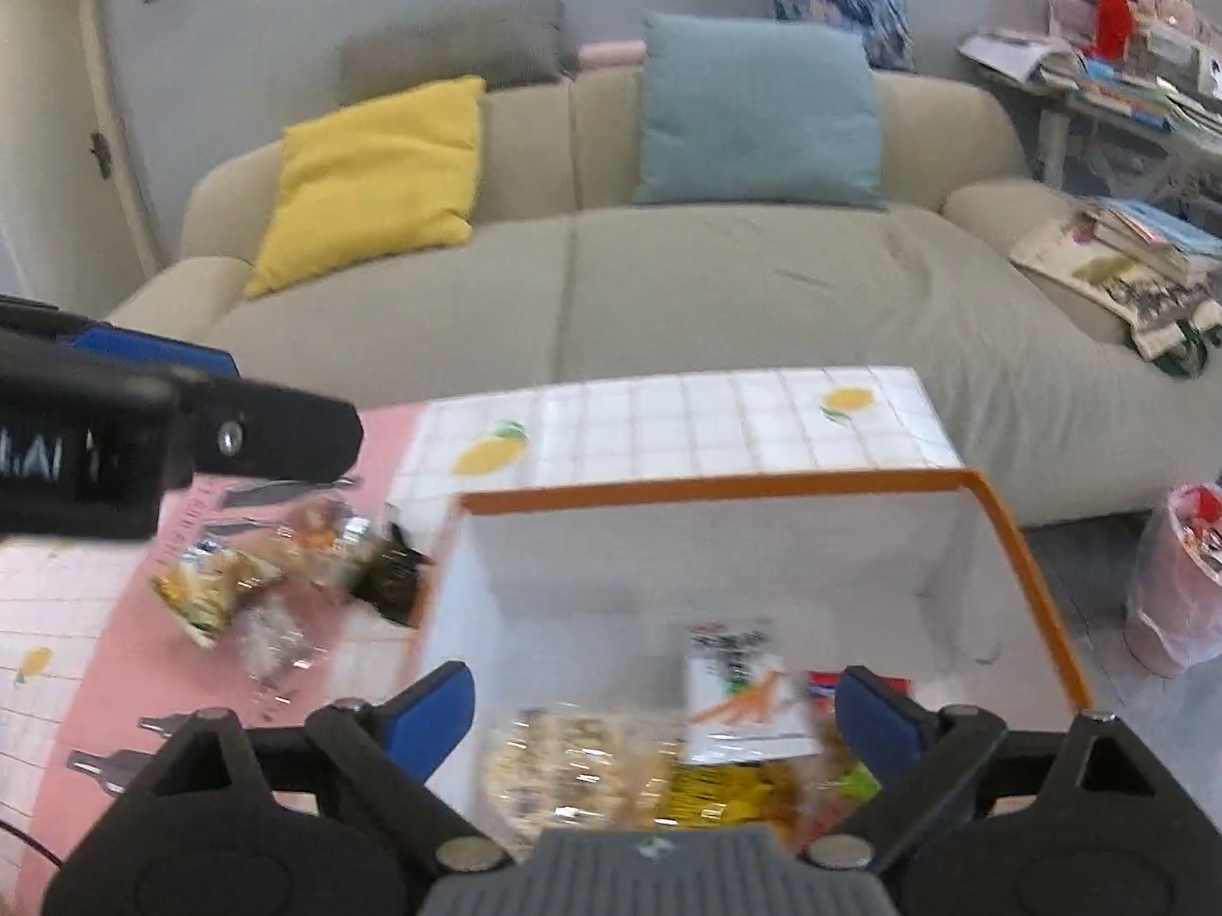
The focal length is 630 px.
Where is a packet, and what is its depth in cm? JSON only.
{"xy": [748, 713], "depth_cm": 31.1}
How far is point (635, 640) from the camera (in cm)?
38.8
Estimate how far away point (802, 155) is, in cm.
94.1
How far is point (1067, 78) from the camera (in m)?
0.829
